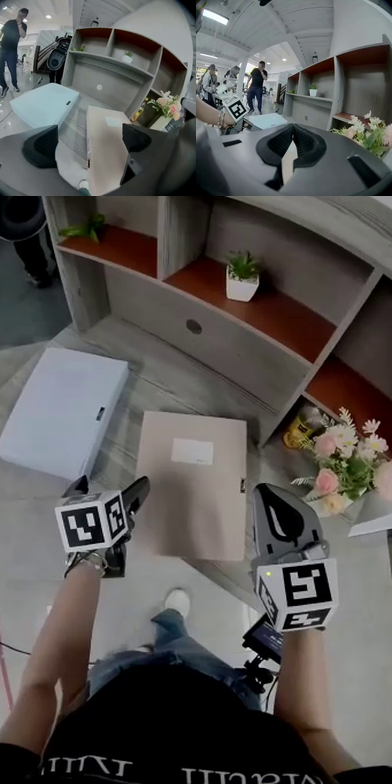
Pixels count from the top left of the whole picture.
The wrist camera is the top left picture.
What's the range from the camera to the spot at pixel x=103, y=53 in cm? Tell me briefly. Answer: Maybe 40.5 cm.
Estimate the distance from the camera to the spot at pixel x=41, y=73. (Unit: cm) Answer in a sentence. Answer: I'd estimate 175.5 cm.
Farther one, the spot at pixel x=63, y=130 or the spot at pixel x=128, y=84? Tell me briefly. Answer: The spot at pixel x=128, y=84, by depth.
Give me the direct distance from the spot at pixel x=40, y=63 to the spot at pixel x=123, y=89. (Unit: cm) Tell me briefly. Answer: Straight line: 353.8 cm.
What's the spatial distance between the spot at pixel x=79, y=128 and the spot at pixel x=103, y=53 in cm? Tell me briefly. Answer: Roughly 54.4 cm.
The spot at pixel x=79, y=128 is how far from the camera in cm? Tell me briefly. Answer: About 22.5 cm.
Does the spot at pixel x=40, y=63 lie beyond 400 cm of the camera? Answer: Nope.
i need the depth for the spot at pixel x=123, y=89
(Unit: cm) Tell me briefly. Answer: Around 44.0 cm.
